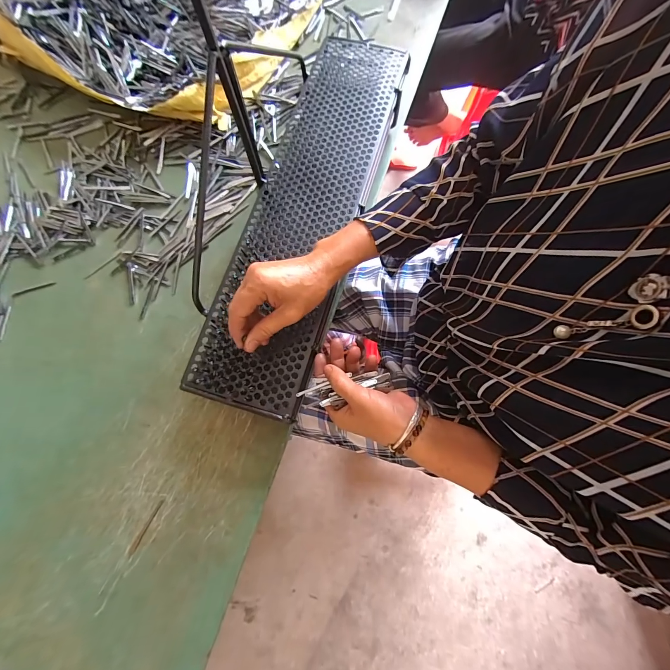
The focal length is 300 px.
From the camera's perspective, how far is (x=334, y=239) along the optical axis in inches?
12.90

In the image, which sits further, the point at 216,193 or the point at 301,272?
the point at 216,193

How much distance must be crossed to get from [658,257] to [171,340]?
0.51 metres

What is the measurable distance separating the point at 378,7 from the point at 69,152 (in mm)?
663

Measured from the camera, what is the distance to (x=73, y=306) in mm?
470

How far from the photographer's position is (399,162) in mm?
1270

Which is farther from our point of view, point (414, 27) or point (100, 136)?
point (414, 27)

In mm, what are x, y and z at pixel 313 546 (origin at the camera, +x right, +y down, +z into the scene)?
(-66, 641, 921)

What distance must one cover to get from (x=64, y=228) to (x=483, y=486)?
69.6cm

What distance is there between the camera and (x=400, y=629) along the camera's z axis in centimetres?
87.2

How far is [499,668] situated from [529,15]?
160.2 centimetres

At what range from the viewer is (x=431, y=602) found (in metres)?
0.90

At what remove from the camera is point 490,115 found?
0.28 meters

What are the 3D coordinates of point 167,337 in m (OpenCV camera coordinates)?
(-0.250, 0.003, 0.453)

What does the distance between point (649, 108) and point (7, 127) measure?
911 mm

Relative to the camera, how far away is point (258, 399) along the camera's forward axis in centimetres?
36.0

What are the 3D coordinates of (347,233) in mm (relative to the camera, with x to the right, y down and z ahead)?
(13, -110, 327)

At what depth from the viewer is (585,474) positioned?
0.21m

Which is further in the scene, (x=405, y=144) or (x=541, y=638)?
(x=405, y=144)

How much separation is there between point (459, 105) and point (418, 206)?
3.460 ft

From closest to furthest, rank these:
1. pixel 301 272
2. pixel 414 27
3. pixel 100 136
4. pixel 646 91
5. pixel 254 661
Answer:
pixel 646 91 → pixel 301 272 → pixel 100 136 → pixel 414 27 → pixel 254 661

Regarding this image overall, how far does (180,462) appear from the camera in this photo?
1.344 feet

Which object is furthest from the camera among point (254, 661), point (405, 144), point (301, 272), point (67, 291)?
point (405, 144)
